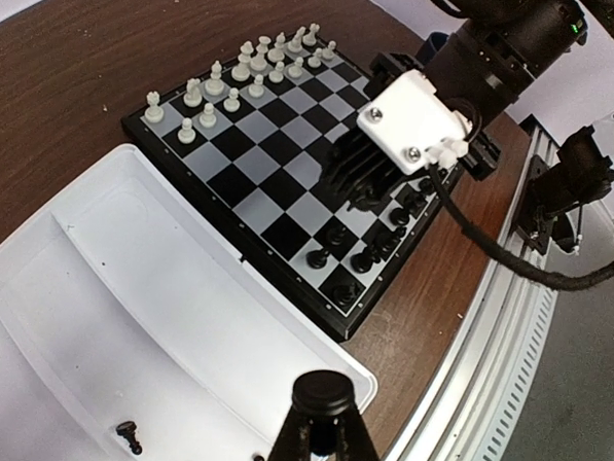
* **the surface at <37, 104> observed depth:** 27.5 cm.
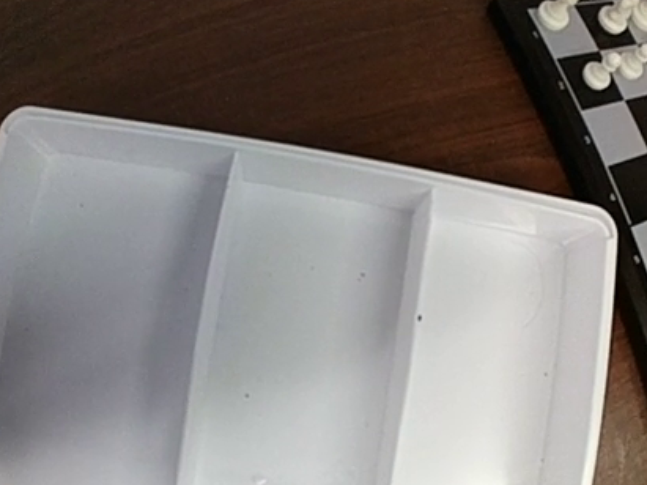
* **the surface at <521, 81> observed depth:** 26.1 cm.
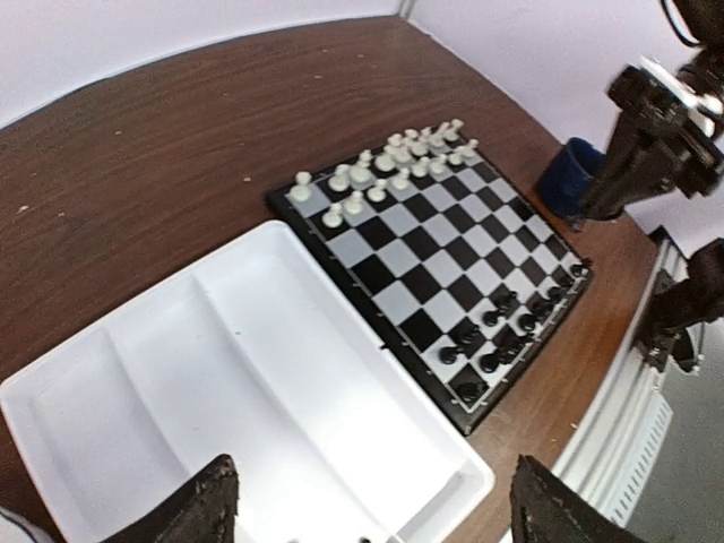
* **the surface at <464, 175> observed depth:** 43.1 cm.
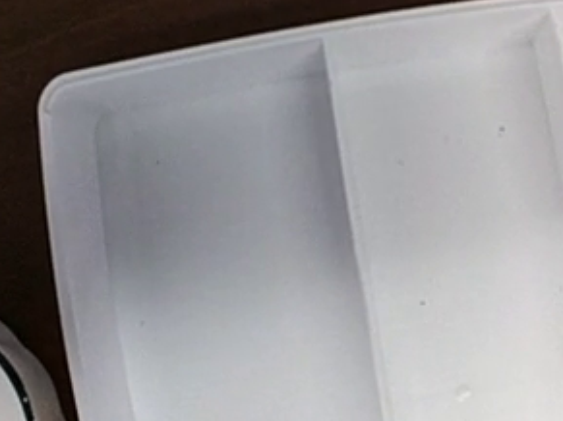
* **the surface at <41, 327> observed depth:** 26.0 cm.
